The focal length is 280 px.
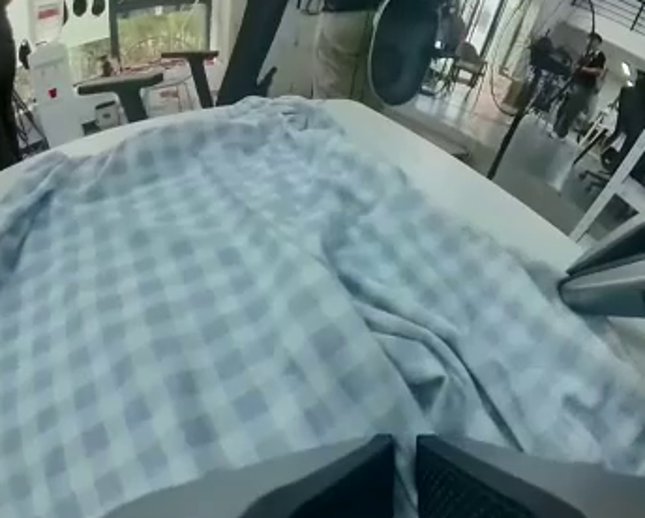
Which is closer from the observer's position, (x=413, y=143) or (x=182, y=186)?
(x=182, y=186)

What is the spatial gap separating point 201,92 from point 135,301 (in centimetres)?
134.8

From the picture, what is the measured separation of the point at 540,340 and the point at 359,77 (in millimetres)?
1263

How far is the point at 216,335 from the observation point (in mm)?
129

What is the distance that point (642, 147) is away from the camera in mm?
698

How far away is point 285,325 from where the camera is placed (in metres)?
0.128

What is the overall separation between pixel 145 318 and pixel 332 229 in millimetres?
111

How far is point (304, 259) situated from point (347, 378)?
0.065 meters

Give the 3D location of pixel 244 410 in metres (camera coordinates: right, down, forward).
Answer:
(-0.033, 0.058, 0.104)

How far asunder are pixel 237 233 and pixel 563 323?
202 millimetres

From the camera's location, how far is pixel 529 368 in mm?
107

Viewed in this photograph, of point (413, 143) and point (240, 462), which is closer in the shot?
point (240, 462)

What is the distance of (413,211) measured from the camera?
0.629 ft

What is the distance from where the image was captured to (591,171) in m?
1.915

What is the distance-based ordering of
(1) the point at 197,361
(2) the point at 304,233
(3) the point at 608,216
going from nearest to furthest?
(1) the point at 197,361, (2) the point at 304,233, (3) the point at 608,216

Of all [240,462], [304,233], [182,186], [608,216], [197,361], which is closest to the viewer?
[240,462]

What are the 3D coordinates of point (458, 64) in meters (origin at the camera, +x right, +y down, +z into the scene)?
(1.856, -3.030, 3.588)

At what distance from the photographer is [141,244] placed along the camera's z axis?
6.66 inches

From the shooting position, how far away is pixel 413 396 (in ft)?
0.334

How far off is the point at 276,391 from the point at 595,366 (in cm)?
16.2

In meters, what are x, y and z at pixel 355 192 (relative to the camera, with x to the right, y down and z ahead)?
(0.023, -0.048, 0.205)

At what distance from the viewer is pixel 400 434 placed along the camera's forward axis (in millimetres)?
92

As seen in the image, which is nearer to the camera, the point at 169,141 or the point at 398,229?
the point at 398,229
